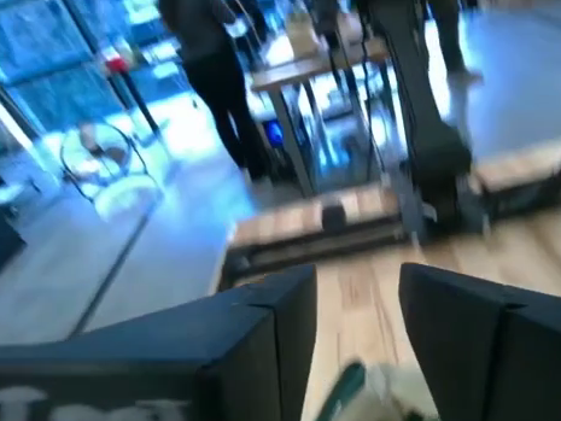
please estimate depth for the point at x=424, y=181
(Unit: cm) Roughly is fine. 56 cm
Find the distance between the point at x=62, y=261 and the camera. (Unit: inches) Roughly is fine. 114 in
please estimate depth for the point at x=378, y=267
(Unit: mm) 587 mm
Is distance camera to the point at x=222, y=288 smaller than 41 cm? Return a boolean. false
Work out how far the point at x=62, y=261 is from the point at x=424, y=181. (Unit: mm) 2948 mm
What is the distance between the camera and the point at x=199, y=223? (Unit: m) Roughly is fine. 2.71 m
